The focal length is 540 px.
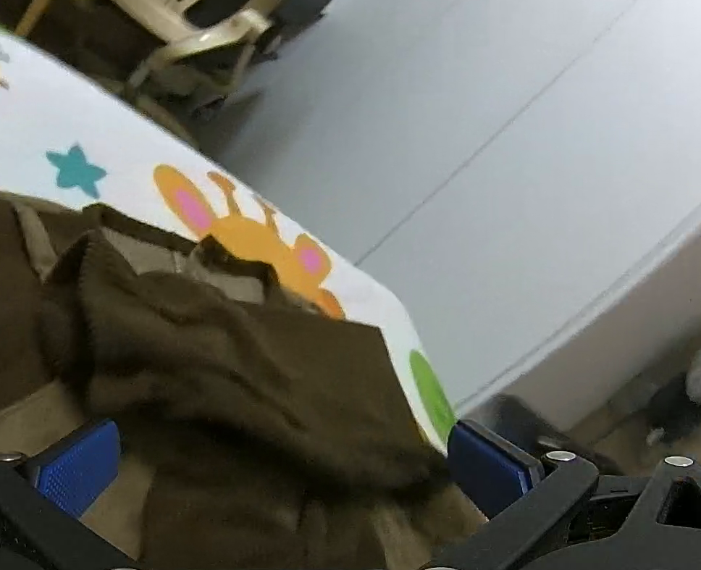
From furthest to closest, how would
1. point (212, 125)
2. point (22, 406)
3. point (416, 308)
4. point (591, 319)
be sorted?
point (212, 125)
point (416, 308)
point (591, 319)
point (22, 406)

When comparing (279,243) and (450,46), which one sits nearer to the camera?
(279,243)

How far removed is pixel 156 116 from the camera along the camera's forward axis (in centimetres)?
139.4

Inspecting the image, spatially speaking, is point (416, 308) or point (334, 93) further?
point (334, 93)

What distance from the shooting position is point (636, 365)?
43.82 inches

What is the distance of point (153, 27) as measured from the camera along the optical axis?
1.017m

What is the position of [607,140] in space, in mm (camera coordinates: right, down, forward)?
(444, -245, 835)

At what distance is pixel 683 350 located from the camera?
3.693ft

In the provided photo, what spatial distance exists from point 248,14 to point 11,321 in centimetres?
102.8

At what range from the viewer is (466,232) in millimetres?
985

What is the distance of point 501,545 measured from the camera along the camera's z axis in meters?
0.071

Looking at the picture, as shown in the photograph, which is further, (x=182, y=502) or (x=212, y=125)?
(x=212, y=125)

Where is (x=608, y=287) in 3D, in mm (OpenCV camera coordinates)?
(404, 2, 783)

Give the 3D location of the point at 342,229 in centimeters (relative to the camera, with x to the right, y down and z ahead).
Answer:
(-1.8, -12.2, 120.6)

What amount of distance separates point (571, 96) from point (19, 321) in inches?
37.71

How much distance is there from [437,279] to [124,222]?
0.756 metres

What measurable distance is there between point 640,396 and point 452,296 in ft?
2.004

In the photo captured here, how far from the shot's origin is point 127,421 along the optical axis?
21.1cm

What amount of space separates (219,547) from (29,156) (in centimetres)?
25.8

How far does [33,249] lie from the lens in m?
0.237

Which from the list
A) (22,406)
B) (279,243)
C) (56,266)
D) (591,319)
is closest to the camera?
(22,406)

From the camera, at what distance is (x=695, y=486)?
0.080 metres

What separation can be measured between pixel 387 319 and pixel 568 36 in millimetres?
759
